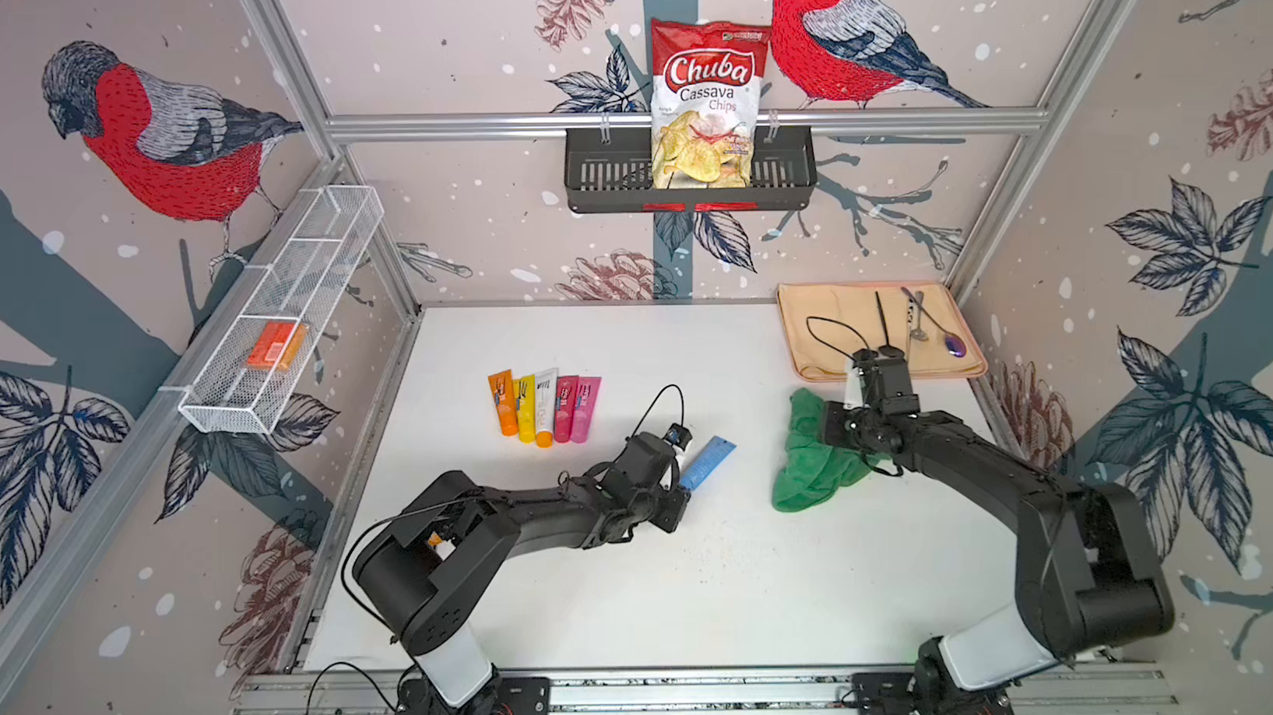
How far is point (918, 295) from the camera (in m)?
1.240
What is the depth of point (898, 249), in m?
1.212
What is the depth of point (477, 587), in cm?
46.9
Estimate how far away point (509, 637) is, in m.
0.817
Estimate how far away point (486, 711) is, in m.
0.666
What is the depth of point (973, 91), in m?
0.933
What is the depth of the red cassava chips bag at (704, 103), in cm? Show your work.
Actual span ≈ 17.1 cm
Endpoints: (649, 103), (760, 103)
Span in pixels = 760 - 649 = 111 px
Focal length ≈ 570 px
Depth = focal length × actual span / span in pixels = 570 × 17.1 / 111 = 87.8 cm
